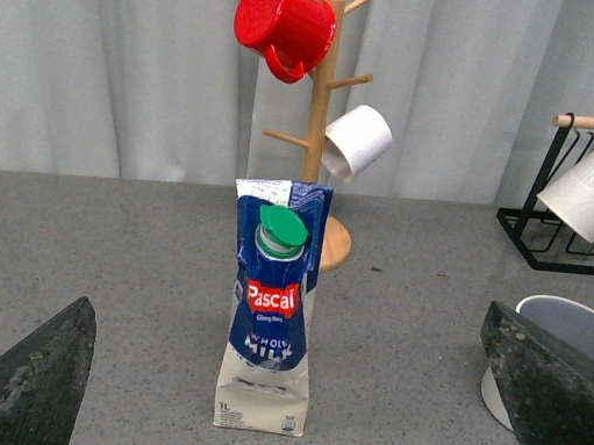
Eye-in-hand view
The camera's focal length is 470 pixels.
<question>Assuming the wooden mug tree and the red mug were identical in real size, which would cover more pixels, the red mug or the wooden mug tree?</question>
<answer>the red mug</answer>
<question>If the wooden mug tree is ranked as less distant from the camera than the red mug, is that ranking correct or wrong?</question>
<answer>wrong</answer>
